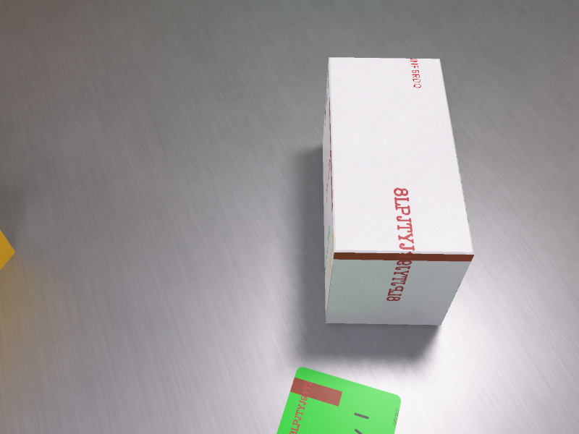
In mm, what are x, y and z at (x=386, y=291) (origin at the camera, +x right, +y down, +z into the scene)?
(47, 36, 302)

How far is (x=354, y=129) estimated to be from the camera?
1.029ft

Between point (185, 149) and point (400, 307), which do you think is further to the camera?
point (185, 149)

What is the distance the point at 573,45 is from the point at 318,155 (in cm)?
22.0

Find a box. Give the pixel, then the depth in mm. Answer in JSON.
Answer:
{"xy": [391, 194], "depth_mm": 290}

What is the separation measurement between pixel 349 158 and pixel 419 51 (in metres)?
0.192

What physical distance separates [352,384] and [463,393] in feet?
0.182

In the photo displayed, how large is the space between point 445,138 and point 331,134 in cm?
5.7

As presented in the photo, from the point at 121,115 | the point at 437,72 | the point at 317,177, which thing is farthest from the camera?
the point at 121,115

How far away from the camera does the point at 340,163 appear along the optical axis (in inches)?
11.85

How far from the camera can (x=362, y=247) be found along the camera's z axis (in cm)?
27.4

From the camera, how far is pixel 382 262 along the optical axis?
28.0 centimetres

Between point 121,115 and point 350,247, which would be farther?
point 121,115

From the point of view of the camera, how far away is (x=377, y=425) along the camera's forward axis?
302 millimetres

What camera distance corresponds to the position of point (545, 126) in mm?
415

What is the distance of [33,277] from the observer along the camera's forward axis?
1.144 feet

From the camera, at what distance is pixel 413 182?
11.59 inches

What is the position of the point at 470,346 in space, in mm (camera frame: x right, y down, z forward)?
(94, 68, 326)
